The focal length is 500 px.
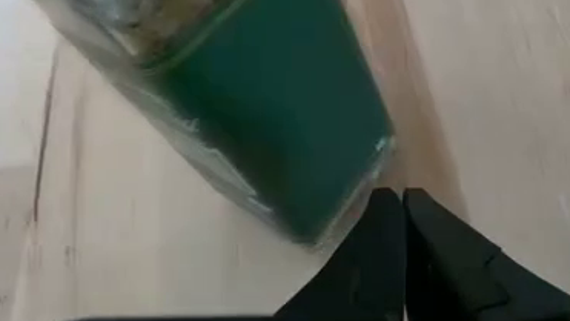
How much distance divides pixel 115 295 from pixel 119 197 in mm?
31

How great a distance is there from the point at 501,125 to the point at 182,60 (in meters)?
0.106

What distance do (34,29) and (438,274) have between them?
0.647ft

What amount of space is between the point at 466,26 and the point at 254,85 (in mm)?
105

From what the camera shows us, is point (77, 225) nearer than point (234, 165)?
No

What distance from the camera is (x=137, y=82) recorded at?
0.294 feet

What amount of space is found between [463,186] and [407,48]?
0.054 meters

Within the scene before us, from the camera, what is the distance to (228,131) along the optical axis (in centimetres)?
9.8

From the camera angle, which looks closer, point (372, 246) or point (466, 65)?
point (372, 246)

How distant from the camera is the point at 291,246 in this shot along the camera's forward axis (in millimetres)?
148

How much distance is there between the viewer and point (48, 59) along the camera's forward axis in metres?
0.203

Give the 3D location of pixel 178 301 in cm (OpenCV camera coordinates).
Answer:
(-2.9, 3.9, 14.8)

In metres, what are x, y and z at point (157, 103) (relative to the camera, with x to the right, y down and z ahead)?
(-0.022, -0.010, 0.094)

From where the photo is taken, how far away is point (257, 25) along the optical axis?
0.091m

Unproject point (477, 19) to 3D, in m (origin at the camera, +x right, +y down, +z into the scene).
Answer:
(0.068, -0.050, 0.168)

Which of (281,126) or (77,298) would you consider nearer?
(281,126)

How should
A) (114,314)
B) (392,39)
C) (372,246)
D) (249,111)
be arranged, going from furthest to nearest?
1. (392,39)
2. (114,314)
3. (249,111)
4. (372,246)

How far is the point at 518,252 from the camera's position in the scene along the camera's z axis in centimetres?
13.2

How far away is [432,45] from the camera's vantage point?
6.59 inches

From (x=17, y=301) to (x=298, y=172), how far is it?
9.8 cm

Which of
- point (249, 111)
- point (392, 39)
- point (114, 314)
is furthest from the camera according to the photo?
point (392, 39)

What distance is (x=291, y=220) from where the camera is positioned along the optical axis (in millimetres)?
127

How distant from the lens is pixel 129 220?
16.3 cm
